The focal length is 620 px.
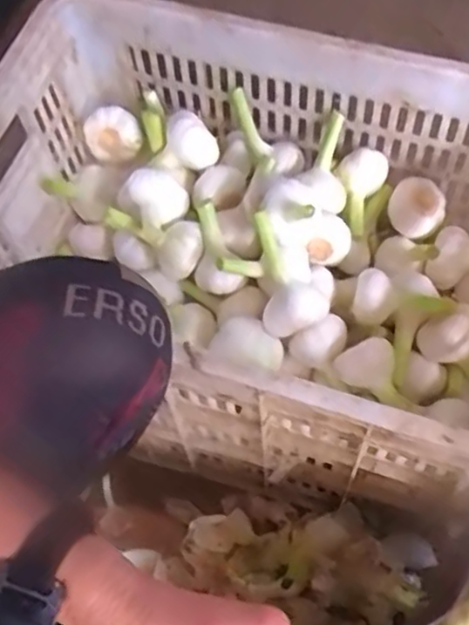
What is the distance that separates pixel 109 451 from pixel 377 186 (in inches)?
15.78

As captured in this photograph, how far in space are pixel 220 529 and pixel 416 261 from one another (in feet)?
1.073

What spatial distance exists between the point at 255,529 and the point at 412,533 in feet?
0.537

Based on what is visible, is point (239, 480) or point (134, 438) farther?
point (239, 480)

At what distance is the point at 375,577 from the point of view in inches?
21.73

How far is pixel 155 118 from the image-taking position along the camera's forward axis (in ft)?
2.153

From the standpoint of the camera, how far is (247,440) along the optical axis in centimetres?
56.6

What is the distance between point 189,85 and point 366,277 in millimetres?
269

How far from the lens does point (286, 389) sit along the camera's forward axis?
1.379 ft

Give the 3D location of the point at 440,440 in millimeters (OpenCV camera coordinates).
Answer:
(136, 84, 393)

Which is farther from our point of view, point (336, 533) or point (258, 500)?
point (258, 500)

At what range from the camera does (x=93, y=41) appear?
676mm

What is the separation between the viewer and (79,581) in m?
0.295

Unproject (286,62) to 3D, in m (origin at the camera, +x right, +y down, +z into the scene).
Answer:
(0.050, -0.224, 0.619)

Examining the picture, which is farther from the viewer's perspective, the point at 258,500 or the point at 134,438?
the point at 258,500

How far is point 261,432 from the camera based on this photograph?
0.517m

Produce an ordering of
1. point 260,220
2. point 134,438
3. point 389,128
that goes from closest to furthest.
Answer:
point 134,438 → point 260,220 → point 389,128

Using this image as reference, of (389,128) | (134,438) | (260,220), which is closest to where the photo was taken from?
(134,438)

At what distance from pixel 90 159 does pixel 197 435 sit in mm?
326

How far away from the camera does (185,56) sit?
25.83 inches

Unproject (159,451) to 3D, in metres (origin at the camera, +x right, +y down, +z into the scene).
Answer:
(-0.079, 0.149, 0.656)

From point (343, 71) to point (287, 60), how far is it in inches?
2.07

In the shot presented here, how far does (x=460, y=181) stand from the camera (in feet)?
2.138
